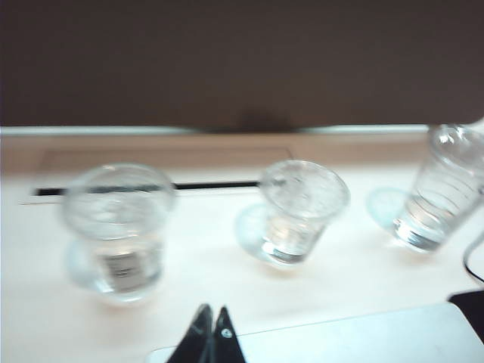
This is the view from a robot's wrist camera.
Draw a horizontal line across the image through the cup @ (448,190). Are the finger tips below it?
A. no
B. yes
B
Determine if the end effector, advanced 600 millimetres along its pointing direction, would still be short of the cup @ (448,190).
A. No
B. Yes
A
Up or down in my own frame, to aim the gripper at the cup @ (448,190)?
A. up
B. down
B
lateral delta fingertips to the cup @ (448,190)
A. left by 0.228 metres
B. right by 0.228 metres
B
